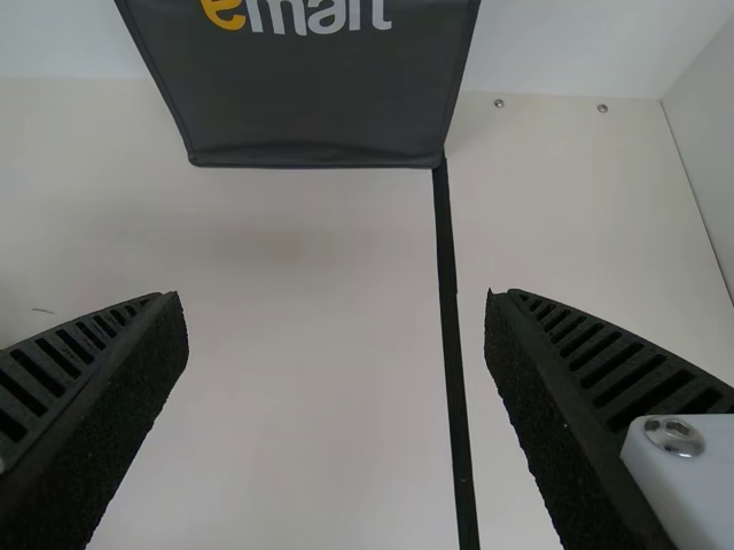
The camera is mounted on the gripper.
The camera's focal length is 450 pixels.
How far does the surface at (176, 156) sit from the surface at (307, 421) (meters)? about 0.346 m
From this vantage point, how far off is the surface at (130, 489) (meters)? about 0.380 m
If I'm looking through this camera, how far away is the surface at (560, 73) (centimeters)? about 57.5 cm
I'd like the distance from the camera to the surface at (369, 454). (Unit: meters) about 0.401 m
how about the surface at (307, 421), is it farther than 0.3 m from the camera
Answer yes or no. yes
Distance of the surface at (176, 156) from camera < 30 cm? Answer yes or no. no
